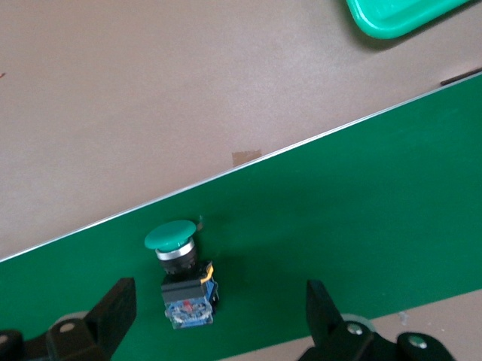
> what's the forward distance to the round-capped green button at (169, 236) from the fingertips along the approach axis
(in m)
0.055 metres ahead.
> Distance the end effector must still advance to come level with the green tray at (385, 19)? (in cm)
Around 10.7 centimetres forward.
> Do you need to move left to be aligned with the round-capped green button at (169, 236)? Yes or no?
Yes
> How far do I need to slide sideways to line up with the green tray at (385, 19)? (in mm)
136 millimetres to the right, roughly.
